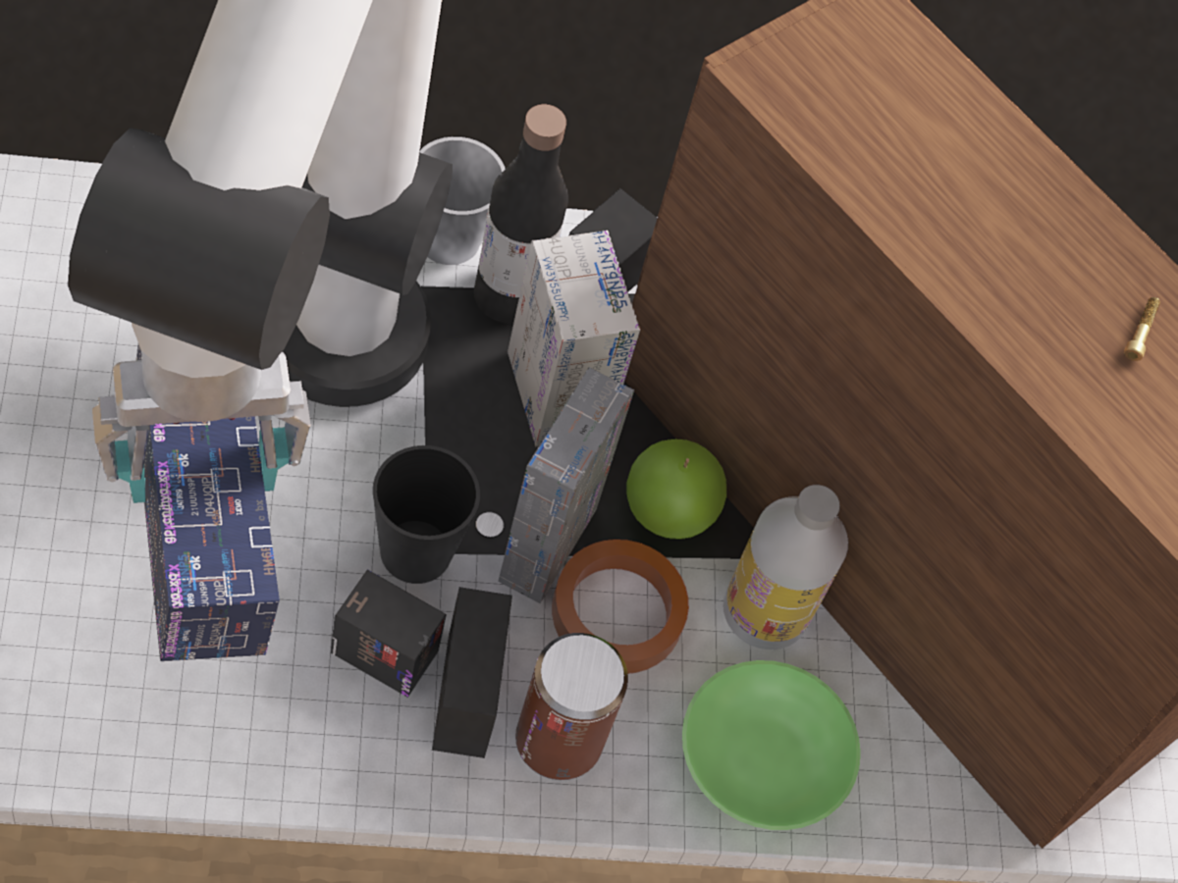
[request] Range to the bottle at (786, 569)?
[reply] About 1.62 meters
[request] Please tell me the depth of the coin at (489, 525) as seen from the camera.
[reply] About 1.74 meters
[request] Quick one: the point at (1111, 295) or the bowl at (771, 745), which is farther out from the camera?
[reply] The bowl at (771, 745)
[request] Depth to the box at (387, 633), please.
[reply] About 1.61 meters
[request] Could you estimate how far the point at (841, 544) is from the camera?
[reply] About 1.63 meters
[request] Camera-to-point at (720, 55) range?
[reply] About 1.50 meters
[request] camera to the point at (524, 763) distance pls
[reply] About 1.64 meters
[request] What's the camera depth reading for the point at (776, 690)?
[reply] About 1.69 meters
